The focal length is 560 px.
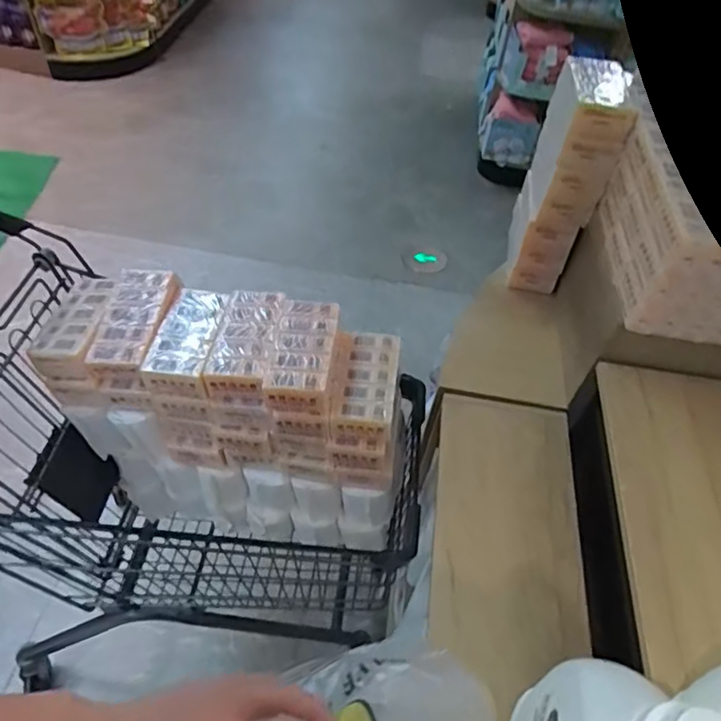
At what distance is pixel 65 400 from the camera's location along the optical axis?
85.3 cm

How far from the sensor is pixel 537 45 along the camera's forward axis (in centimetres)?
242.2

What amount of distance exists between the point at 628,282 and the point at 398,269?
1503 mm

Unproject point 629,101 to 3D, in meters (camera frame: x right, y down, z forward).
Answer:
(0.423, -0.407, 0.888)

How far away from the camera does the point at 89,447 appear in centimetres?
90.9

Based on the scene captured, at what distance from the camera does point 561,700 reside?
1.677ft

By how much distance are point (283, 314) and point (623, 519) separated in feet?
1.732

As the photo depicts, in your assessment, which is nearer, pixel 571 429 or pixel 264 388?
pixel 264 388

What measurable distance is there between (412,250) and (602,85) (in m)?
1.405

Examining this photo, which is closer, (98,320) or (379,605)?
(98,320)

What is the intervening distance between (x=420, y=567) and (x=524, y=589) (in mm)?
195

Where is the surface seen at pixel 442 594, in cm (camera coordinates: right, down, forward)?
(10.6, 30.2, 72.9)

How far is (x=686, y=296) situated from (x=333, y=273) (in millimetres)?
1574

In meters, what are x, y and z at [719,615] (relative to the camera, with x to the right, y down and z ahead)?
(0.374, 0.266, 0.588)

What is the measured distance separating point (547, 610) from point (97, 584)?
2.274ft

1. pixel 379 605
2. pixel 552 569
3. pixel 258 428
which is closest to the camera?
pixel 552 569

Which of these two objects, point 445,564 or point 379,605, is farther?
point 379,605

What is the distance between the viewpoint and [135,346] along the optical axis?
2.642 ft

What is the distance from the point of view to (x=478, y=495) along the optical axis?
2.667 feet

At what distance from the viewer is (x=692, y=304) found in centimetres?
72.3

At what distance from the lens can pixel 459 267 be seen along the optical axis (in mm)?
2236

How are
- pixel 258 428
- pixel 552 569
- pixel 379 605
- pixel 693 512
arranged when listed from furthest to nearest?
pixel 379 605
pixel 258 428
pixel 552 569
pixel 693 512

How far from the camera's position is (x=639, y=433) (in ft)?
2.445
